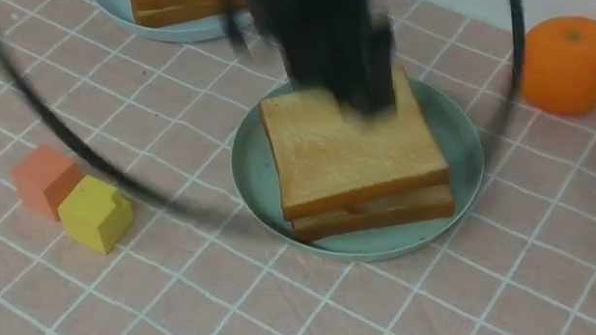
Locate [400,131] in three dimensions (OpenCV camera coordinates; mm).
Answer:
(72, -25, 625)

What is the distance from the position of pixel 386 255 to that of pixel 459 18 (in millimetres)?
273

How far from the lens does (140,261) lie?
2.032 feet

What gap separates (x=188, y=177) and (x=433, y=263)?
197mm

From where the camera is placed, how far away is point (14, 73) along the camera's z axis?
0.735 metres

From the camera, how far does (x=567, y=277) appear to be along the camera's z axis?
0.598 m

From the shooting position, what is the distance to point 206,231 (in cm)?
63.6

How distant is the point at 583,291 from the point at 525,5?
0.277 m

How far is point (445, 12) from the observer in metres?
0.788

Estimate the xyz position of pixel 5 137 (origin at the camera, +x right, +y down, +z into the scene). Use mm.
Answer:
(-235, -24, 707)

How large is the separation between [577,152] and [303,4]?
36.5cm

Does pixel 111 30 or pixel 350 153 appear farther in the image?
pixel 111 30

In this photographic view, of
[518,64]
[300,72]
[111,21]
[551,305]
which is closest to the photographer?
[300,72]

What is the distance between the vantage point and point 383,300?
591 millimetres

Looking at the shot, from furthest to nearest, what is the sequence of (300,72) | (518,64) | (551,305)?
(518,64) > (551,305) > (300,72)

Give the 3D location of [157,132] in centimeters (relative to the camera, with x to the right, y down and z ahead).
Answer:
(-11.2, -2.8, 70.3)

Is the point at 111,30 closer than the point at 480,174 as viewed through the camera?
No

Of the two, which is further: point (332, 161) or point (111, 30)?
point (111, 30)

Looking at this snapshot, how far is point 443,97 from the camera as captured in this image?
688 mm

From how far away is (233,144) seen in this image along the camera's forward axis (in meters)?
0.664

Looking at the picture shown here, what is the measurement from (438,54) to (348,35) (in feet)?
1.225

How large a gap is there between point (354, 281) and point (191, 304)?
114 mm

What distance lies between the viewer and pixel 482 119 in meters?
0.701
